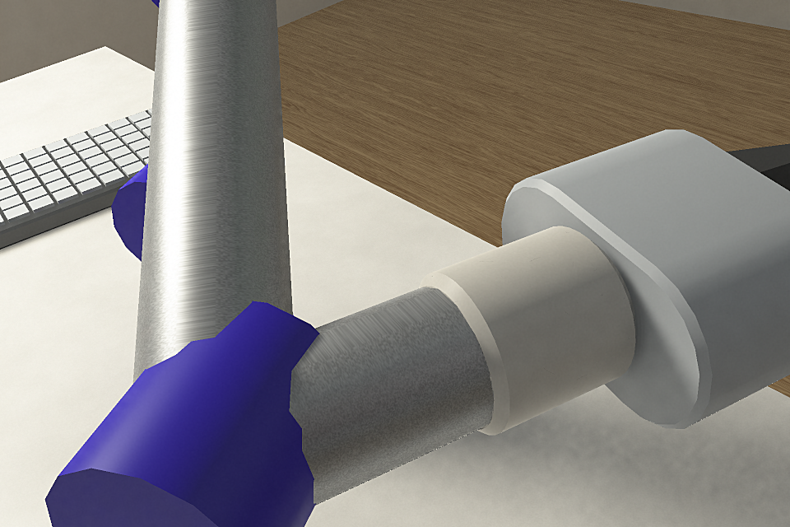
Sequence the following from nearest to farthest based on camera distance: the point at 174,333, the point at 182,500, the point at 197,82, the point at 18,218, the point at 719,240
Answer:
1. the point at 182,500
2. the point at 174,333
3. the point at 719,240
4. the point at 197,82
5. the point at 18,218

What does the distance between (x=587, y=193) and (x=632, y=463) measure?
0.675 feet

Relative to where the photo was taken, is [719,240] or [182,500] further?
[719,240]

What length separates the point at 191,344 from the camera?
0.217 metres

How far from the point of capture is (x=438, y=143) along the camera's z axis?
2676 mm

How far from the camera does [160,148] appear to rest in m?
0.263

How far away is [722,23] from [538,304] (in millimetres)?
3294

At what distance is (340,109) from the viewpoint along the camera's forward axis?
2.966 m

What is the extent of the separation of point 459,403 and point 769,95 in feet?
9.039

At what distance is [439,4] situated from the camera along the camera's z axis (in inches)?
146.29

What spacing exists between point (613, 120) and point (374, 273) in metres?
2.242

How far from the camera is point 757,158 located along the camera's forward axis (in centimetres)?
30.2

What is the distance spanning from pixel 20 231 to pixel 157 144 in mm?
443

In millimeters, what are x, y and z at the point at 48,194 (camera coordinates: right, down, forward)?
(-273, -54, 690)

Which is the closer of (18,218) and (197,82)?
(197,82)

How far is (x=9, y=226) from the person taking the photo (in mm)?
655

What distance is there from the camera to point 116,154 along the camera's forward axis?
72.9 centimetres

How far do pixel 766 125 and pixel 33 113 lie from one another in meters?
2.207

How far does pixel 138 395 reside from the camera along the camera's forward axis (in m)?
0.207

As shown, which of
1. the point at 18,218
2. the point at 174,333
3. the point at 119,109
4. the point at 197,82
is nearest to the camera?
the point at 174,333

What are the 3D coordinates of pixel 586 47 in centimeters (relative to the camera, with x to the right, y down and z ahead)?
(68.9, -77.8, 315.4)

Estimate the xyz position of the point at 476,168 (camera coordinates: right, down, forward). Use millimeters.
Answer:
(234, -274, 2523)
